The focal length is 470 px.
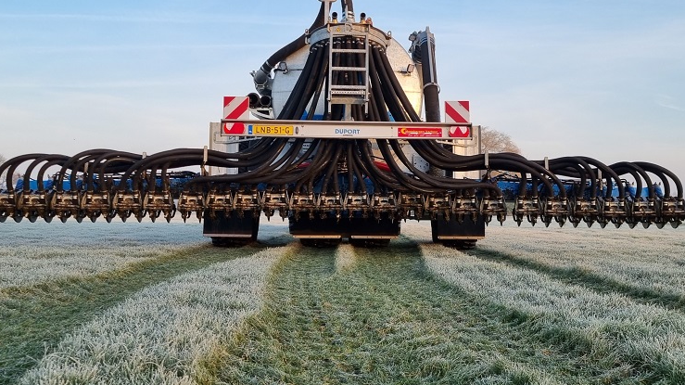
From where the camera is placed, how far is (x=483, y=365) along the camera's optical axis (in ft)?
9.08

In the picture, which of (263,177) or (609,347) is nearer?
(609,347)

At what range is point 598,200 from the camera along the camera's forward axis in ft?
23.3

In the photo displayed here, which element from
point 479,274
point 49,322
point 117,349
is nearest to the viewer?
point 117,349

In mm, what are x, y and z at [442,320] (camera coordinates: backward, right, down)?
(-4058, 903, 1148)

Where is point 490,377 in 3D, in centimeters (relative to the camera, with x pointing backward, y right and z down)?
(-258, 86, 107)

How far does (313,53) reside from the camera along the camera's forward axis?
815cm

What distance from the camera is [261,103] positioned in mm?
10539

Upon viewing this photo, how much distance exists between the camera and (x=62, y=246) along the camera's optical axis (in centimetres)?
1062

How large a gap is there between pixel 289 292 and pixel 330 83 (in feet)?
12.1

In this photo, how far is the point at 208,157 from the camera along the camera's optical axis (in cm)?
756

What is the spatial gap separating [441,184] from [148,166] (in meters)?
4.58

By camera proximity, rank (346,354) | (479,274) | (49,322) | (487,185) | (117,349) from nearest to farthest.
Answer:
(117,349), (346,354), (49,322), (479,274), (487,185)

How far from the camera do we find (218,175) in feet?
24.9

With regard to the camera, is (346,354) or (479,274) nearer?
(346,354)

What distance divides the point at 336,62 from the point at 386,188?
2263 mm

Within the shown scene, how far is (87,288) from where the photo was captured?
588cm

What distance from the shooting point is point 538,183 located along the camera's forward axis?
7605mm

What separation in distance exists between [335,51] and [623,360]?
20.7ft

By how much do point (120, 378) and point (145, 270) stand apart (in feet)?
18.7

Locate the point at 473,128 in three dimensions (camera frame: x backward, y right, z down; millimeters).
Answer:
(-8190, 2338, -1136)

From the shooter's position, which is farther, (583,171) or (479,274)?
(583,171)

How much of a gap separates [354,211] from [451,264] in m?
1.77
